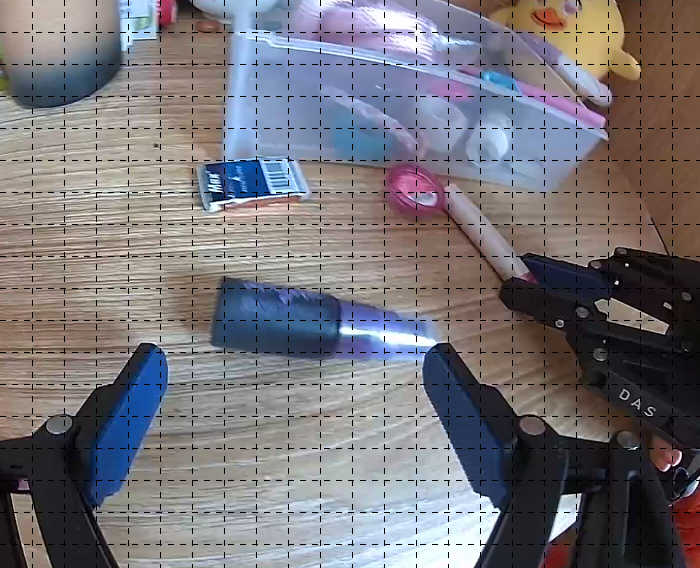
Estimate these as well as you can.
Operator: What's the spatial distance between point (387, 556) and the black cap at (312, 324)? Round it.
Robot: 0.10 metres
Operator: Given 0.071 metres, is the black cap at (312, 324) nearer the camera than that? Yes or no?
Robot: No
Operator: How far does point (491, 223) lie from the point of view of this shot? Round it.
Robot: 0.23 metres
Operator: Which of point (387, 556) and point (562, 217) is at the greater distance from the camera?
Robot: Point (562, 217)
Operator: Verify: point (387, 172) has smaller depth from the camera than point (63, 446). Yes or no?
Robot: No
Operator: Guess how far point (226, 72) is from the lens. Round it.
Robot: 0.22 metres
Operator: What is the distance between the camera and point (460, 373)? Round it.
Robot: 0.10 metres
